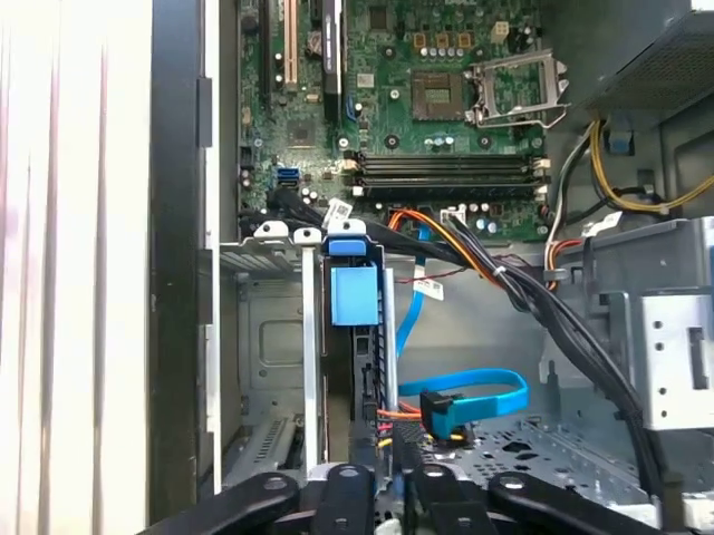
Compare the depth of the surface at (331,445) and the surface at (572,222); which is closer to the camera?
surface at (331,445)
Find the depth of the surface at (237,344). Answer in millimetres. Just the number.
340
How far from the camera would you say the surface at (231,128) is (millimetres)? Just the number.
322
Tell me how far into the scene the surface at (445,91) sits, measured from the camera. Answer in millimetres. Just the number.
357
